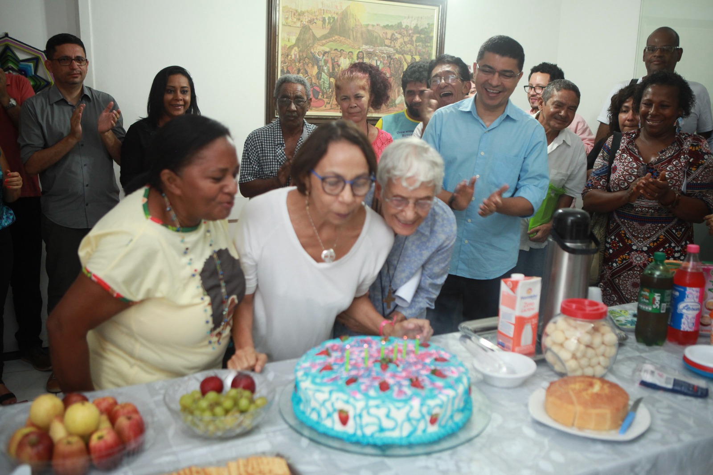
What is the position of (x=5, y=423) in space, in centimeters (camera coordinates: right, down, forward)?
(-74, 39, 115)

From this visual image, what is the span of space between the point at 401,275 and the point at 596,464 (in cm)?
103

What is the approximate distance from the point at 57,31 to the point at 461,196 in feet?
9.89

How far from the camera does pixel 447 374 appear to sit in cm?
139

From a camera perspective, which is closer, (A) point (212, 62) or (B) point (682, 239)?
(B) point (682, 239)

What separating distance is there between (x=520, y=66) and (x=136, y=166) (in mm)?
2137

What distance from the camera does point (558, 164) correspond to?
3404 mm

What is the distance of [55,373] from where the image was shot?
4.86 feet

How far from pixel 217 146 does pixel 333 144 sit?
1.23 feet

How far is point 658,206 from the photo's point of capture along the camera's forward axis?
9.29 feet

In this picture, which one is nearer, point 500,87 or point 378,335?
point 378,335

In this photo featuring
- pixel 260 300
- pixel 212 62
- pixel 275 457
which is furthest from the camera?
pixel 212 62

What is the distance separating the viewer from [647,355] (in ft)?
5.78

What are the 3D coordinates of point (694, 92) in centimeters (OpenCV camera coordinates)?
(235, -101, 377)

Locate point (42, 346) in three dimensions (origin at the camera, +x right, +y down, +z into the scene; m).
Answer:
(-2.10, 0.73, 3.62)

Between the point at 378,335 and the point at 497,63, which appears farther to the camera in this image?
the point at 497,63

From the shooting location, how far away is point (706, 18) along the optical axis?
4148 mm

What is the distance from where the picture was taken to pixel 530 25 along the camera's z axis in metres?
5.14

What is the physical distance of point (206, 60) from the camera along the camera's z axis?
13.1ft

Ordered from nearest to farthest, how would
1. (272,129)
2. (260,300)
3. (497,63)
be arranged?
(260,300) < (497,63) < (272,129)

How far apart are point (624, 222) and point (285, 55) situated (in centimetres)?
271

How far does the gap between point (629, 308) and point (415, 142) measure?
1.12m

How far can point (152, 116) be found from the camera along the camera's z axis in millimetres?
3121
